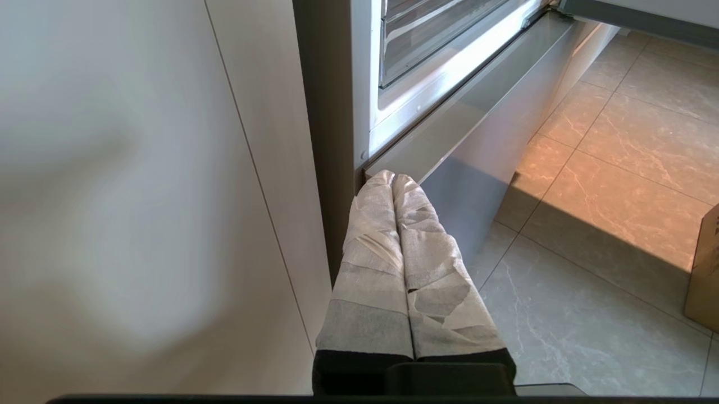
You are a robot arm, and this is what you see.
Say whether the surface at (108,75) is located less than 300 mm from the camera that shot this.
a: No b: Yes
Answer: b
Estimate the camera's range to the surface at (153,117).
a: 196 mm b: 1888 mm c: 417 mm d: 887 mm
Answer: a
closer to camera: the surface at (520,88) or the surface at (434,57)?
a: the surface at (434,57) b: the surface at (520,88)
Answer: a
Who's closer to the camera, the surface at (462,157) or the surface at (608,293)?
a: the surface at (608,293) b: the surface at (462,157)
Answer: b
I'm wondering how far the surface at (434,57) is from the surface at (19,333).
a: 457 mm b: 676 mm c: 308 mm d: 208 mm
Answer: a
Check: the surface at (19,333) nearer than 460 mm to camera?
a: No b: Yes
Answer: b
